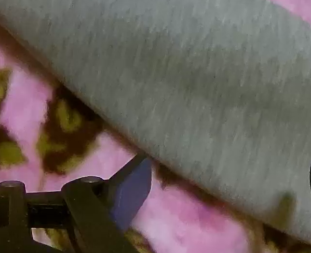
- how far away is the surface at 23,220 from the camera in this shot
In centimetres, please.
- 7.9 cm
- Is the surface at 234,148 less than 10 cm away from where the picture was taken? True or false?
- False
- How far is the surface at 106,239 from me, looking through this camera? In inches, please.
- 2.9 in
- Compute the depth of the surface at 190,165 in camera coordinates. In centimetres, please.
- 18.8 cm
